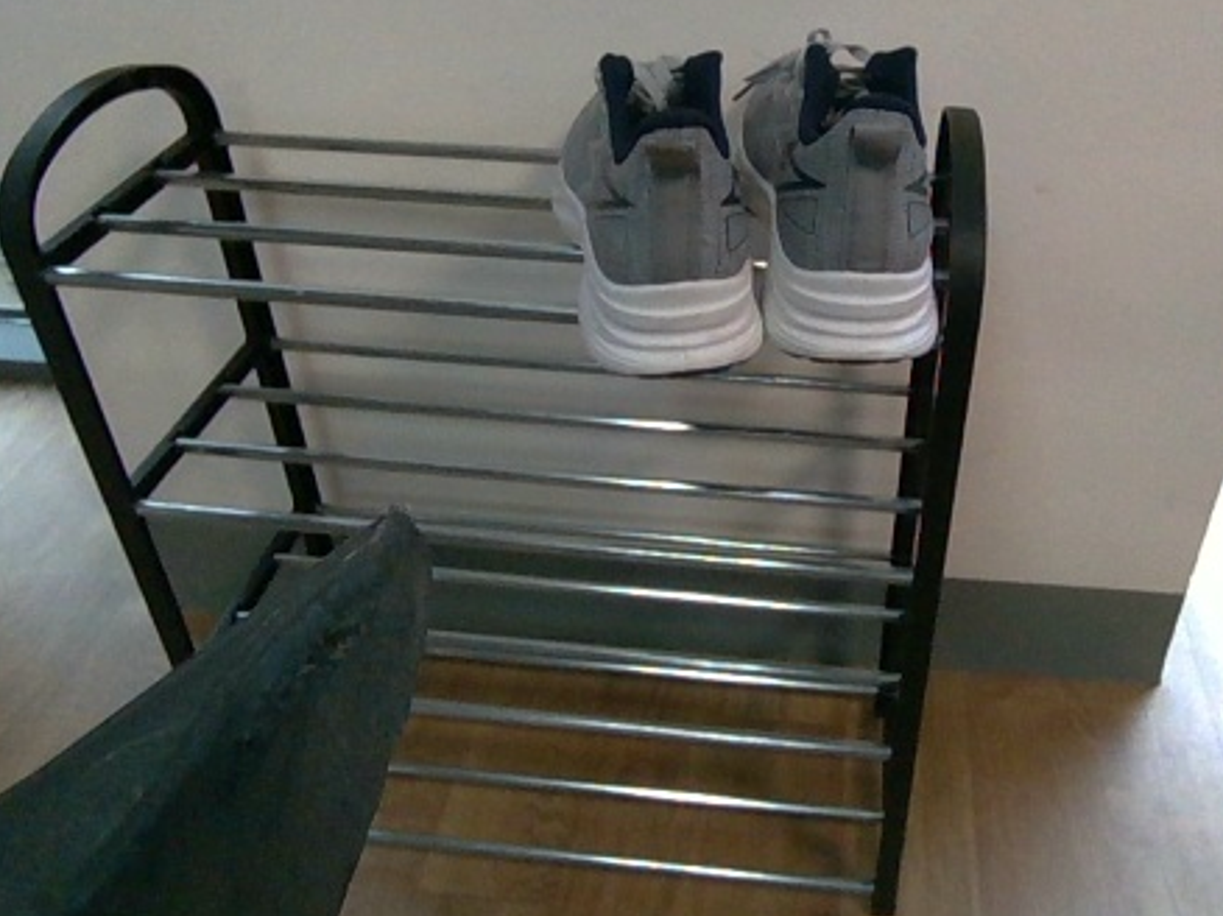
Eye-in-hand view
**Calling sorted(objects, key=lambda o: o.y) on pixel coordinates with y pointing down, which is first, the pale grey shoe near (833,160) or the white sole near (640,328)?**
The pale grey shoe

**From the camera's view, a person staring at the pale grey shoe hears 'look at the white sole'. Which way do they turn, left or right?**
Left

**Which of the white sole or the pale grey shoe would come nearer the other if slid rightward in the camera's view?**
The white sole

